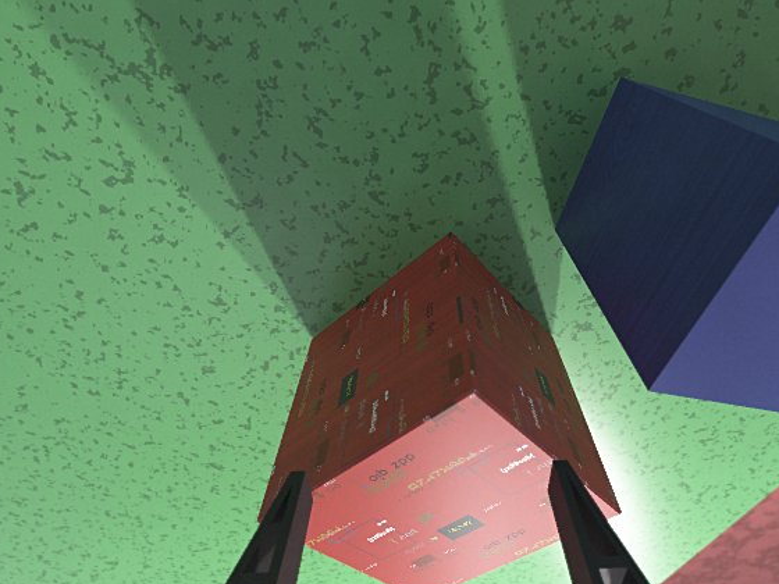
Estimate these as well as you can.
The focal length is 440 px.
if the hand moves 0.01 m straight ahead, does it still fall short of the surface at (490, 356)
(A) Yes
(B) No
(A) Yes
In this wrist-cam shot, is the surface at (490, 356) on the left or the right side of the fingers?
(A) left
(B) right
(B) right
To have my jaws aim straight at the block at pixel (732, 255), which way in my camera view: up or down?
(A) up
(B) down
(A) up
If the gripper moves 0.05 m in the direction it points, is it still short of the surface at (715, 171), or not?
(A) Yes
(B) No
(B) No
